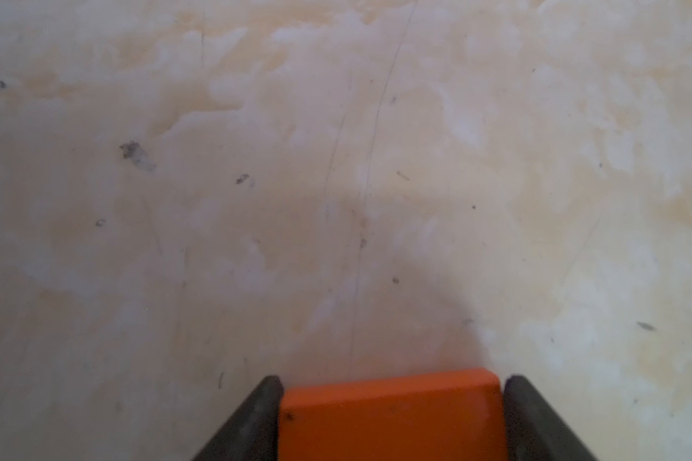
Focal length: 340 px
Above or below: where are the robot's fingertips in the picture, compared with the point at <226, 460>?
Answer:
above
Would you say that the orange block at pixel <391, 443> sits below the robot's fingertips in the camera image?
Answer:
yes
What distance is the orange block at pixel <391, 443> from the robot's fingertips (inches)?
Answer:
about 0.4 in
